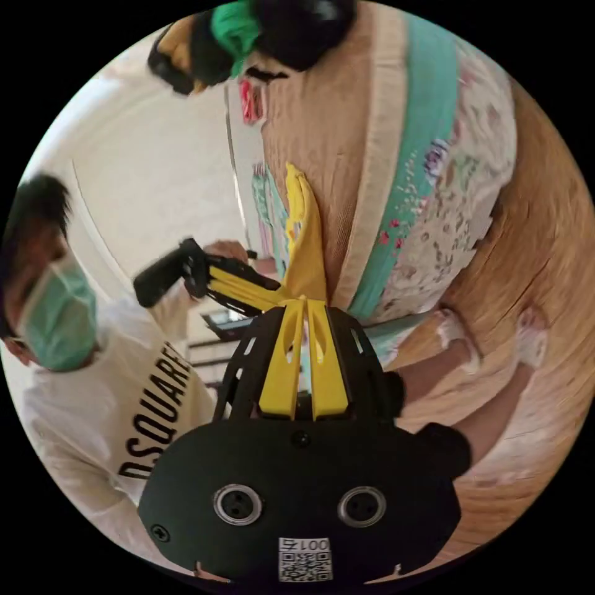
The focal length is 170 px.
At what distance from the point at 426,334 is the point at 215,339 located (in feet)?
15.968

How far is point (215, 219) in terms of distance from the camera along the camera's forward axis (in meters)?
2.243

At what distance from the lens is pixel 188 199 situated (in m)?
1.880

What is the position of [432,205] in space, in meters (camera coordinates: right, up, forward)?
(0.247, 0.183, 0.240)

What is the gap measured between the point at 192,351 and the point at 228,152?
15.485 ft

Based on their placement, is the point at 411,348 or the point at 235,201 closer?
the point at 411,348

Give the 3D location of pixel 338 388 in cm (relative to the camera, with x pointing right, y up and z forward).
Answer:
(1.6, -3.5, 6.6)

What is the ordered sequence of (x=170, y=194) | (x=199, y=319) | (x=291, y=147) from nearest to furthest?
1. (x=291, y=147)
2. (x=170, y=194)
3. (x=199, y=319)

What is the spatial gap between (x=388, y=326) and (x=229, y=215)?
8.400 ft

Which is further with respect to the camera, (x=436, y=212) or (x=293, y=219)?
(x=293, y=219)

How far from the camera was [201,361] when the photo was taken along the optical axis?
4156mm

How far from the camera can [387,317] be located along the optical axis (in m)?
0.551

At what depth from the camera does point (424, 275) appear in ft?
1.264

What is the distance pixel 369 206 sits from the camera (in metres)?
0.264

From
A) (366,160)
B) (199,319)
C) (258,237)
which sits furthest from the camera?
(199,319)

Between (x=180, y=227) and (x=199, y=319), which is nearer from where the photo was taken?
(x=180, y=227)

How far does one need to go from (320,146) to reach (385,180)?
31.8cm

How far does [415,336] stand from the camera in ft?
3.407

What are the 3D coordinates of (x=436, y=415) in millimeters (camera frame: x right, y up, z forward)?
(928, -764, 833)

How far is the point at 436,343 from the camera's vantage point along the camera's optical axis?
2.818 feet

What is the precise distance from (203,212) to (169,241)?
2.503 ft

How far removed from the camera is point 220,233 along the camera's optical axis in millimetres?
2450
